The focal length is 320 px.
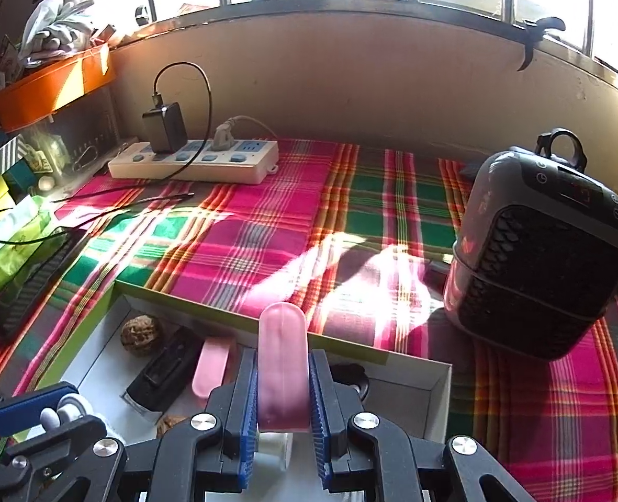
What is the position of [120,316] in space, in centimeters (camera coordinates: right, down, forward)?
(-15.0, 5.0, 22.0)

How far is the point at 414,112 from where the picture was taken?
41.9cm

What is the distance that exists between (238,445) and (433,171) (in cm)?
40.1

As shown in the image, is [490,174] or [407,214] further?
[407,214]

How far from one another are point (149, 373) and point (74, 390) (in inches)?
2.14

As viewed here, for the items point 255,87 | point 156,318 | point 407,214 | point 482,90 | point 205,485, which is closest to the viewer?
point 205,485

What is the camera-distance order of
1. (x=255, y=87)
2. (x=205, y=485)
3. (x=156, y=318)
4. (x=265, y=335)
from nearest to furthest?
(x=205, y=485) < (x=265, y=335) < (x=156, y=318) < (x=255, y=87)

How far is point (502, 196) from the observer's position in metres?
0.146

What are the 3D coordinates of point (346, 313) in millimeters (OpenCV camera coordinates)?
(28, 45, 230)

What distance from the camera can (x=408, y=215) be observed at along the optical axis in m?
0.321

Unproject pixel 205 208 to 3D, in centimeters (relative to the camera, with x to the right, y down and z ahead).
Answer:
(-11.0, -4.7, 33.2)

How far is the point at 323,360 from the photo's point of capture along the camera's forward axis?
0.360ft

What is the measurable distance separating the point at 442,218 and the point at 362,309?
0.503 feet

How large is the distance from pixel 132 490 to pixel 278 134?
50.1 centimetres

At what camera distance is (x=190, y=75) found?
1.505ft

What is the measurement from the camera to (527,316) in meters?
0.164

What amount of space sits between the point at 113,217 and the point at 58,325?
0.159 metres

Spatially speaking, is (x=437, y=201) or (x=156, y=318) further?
(x=437, y=201)

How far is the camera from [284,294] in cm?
24.5

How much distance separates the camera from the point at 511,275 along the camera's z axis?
6.27 inches

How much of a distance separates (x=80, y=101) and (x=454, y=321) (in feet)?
2.021

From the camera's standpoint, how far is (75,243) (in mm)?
286

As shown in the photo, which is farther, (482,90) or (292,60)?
(292,60)
